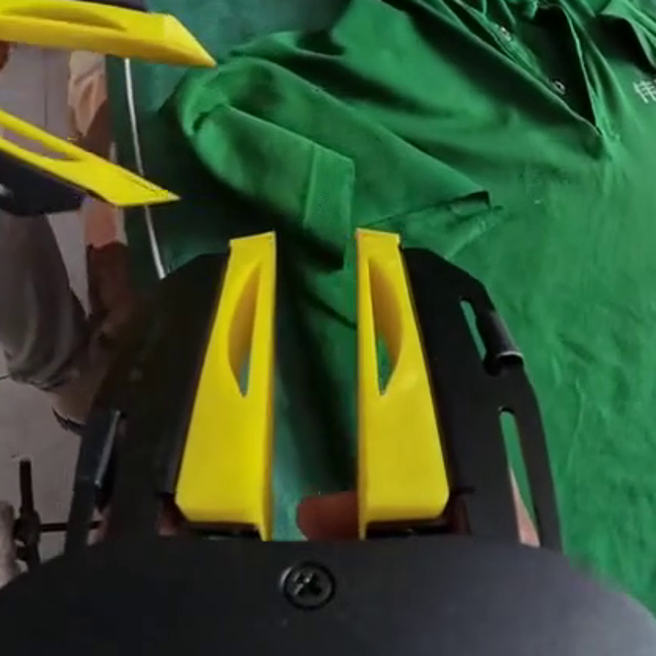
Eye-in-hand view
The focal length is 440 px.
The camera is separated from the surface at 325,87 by 10 inches.
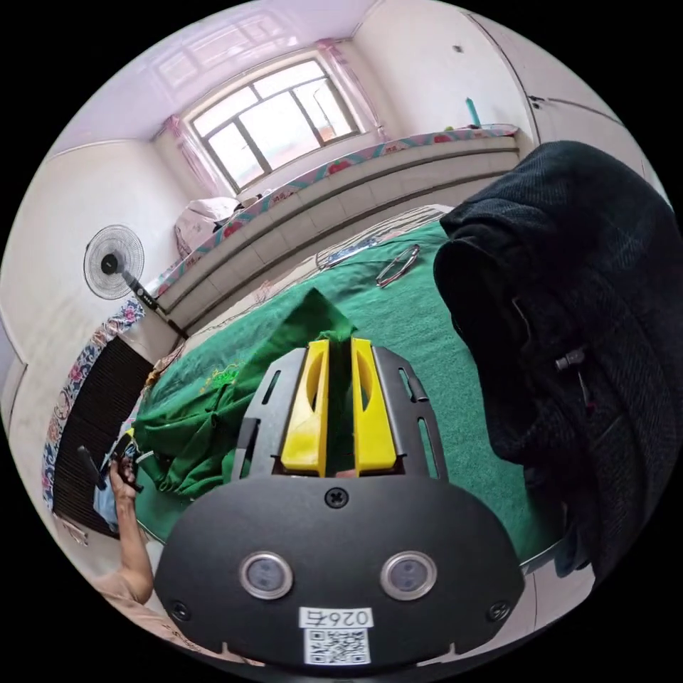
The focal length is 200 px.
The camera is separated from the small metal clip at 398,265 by 20 inches.
